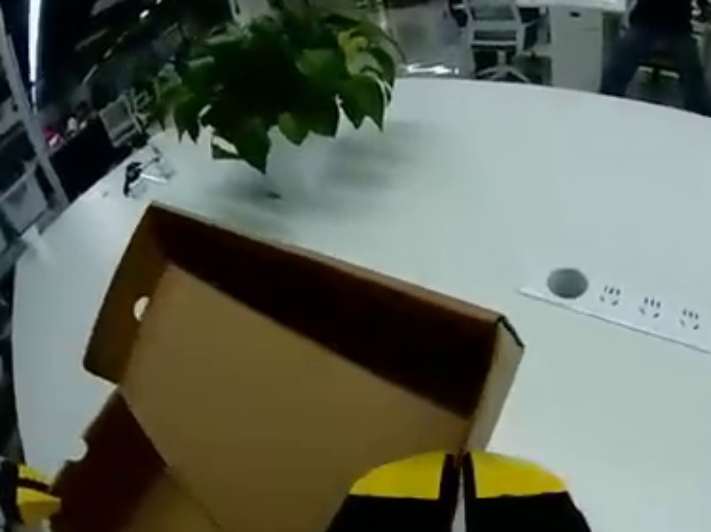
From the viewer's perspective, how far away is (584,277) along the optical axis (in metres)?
0.34

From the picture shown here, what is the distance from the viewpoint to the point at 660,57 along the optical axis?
1669 mm

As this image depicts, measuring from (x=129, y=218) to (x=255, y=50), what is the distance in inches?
23.31

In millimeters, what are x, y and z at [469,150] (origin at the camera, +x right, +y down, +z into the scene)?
(175, -187, 601)

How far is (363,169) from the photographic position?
644 mm

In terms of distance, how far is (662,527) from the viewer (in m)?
0.16

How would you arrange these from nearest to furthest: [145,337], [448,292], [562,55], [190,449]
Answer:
[190,449] < [145,337] < [448,292] < [562,55]

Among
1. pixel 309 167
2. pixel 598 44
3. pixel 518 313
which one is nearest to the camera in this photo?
pixel 518 313

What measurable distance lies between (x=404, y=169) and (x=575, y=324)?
377 millimetres

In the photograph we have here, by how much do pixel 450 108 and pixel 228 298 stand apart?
2.225 feet

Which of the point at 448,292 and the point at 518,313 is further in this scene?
the point at 448,292

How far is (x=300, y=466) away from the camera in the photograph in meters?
0.17

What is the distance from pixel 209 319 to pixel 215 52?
38.4 cm

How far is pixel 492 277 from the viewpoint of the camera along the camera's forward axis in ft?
1.26

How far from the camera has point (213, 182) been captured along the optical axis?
81.3 centimetres

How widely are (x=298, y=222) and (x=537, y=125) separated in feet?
1.43

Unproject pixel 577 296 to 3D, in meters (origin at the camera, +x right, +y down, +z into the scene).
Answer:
(0.206, 0.028, 0.332)

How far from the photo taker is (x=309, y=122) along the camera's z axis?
52.0 cm

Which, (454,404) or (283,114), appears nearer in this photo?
(454,404)

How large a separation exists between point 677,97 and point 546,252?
2.67m

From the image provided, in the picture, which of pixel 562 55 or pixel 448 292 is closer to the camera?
pixel 448 292

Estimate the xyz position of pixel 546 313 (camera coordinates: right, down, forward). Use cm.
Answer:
(17.2, 4.3, 33.1)

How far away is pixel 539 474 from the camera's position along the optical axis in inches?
3.24
